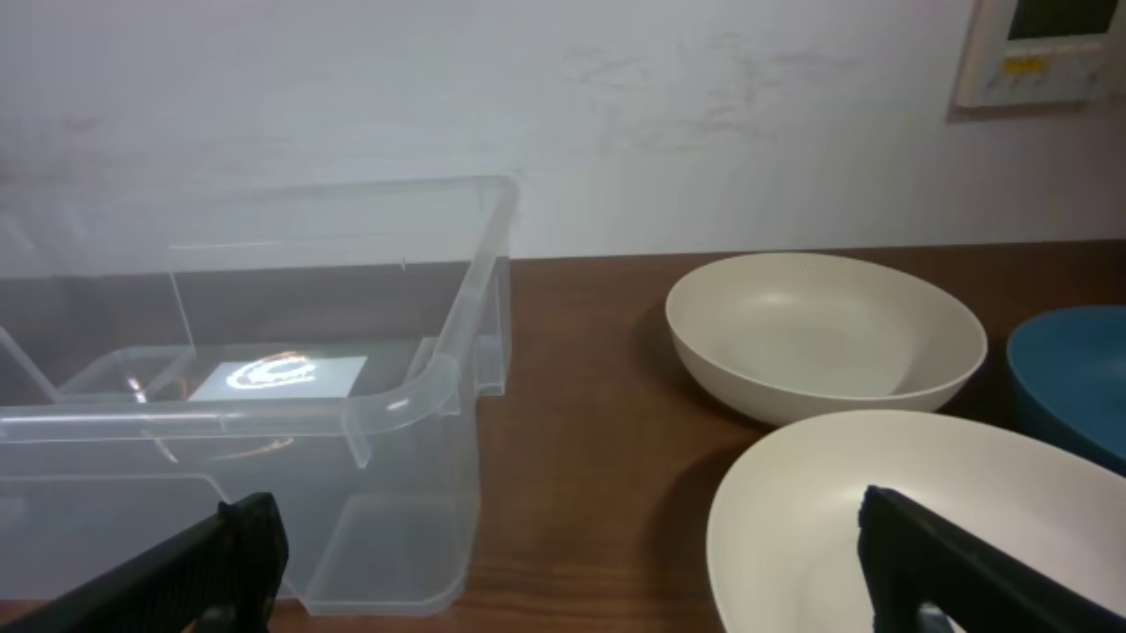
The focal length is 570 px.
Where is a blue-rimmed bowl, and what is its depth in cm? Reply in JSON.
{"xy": [1068, 343], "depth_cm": 36.5}
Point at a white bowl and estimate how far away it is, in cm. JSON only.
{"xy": [815, 334], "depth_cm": 44.9}
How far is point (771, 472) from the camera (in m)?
0.276
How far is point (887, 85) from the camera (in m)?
0.527
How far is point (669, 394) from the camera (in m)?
0.398
